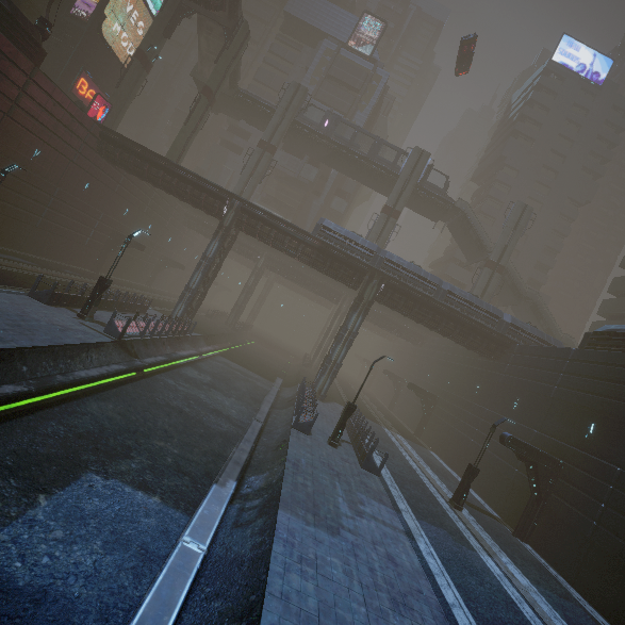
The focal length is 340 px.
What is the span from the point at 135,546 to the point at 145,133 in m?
76.5

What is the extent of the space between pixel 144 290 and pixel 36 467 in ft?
123

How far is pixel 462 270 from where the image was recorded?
5333 cm

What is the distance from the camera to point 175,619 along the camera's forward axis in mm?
5761

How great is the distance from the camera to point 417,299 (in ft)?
94.5

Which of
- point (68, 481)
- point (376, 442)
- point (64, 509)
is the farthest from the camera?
point (376, 442)

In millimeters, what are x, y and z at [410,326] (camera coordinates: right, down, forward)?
(14249, 2031, 49053)

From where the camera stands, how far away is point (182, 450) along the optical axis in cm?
1263

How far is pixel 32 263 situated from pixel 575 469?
37.6 metres

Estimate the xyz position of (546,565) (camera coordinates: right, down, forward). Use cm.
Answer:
(1162, 1257, 1647)

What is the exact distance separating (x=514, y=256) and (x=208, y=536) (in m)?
61.5

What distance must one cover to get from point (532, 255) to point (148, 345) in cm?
5854

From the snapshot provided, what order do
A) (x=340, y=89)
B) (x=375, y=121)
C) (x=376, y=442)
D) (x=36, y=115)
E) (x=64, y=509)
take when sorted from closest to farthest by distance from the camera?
(x=64, y=509) → (x=376, y=442) → (x=36, y=115) → (x=340, y=89) → (x=375, y=121)

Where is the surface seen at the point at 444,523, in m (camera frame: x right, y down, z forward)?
(6.03, 9.61, 15.27)

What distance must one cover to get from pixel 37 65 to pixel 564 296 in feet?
295

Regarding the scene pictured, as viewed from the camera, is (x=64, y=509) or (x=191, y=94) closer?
(x=64, y=509)

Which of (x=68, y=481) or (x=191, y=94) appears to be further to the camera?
(x=191, y=94)

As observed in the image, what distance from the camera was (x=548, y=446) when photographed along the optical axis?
20.1 meters

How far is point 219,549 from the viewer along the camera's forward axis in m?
8.65

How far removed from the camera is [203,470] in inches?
475

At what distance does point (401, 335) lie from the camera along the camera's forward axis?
4916 centimetres

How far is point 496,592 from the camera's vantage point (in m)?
11.3

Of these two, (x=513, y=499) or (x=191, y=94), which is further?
(x=191, y=94)
